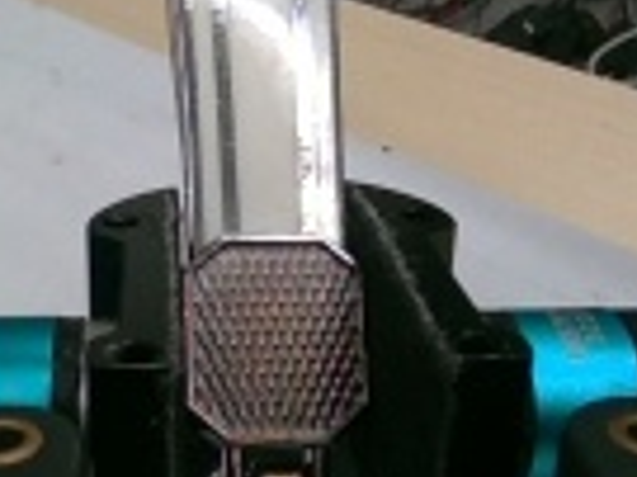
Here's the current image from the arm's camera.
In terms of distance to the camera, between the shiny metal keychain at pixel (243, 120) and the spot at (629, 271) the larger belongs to the spot at (629, 271).
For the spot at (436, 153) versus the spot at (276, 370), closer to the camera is the spot at (276, 370).
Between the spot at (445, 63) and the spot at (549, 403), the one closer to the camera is the spot at (549, 403).
